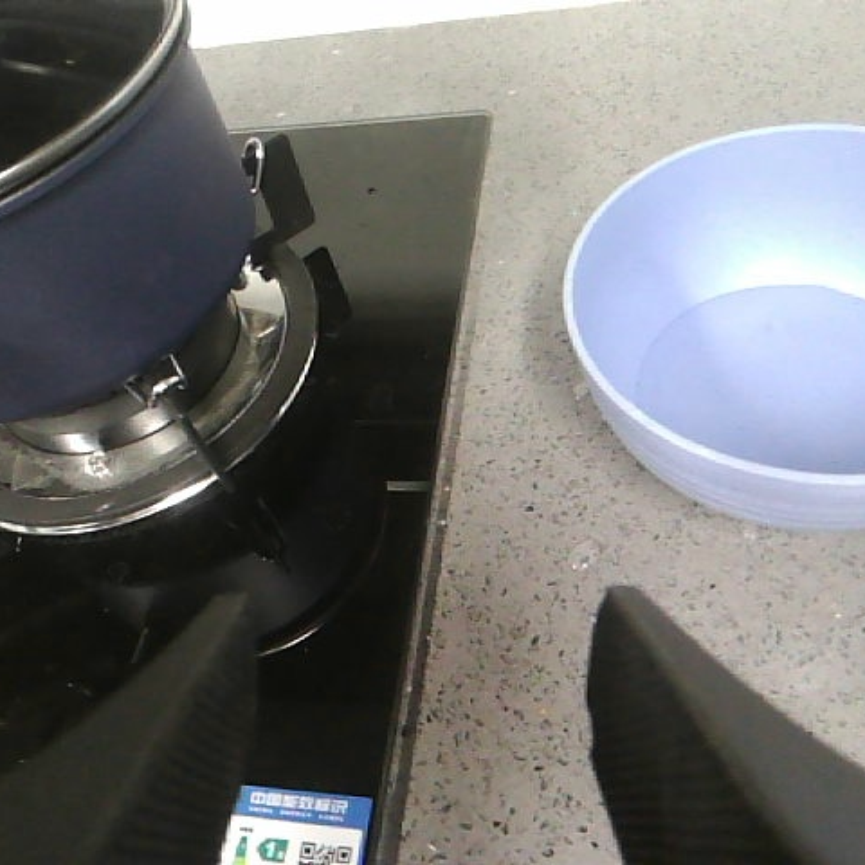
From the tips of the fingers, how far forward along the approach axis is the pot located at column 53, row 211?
156 millimeters
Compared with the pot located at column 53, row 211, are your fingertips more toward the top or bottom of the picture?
bottom
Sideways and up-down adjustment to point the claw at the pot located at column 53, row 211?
left: 105 millimeters; up: 37 millimeters
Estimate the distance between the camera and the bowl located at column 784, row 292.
343 millimeters
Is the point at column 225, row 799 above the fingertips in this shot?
no
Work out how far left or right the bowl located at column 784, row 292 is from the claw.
right: 139 millimeters
